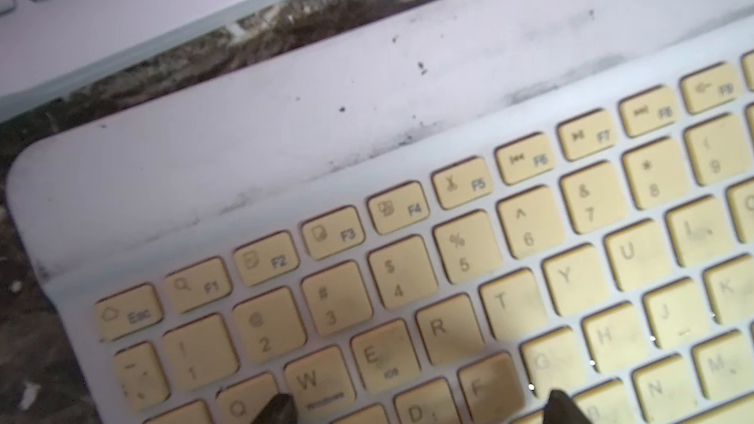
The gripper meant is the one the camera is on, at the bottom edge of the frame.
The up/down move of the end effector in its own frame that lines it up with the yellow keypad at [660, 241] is 3.1 cm up.
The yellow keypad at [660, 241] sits 7.1 cm from the gripper's fingertips.
